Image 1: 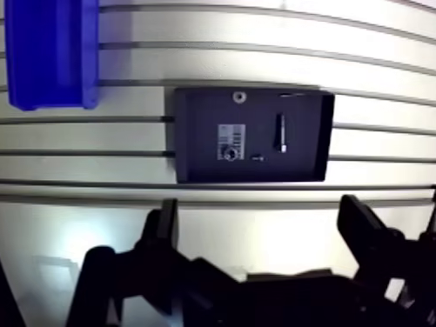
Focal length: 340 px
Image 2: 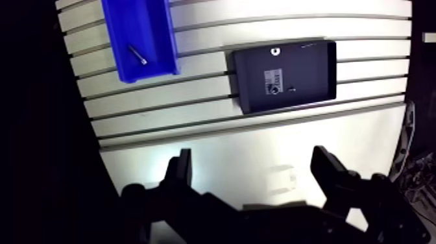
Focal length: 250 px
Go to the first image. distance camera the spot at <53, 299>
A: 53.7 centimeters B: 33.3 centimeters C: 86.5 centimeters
A

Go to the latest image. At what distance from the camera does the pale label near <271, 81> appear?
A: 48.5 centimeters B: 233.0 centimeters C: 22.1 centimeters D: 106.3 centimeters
A

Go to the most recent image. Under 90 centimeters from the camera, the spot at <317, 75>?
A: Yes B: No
A

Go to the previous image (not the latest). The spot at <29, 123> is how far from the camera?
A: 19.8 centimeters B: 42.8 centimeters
B

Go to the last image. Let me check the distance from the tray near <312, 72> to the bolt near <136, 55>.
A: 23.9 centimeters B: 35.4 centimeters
B

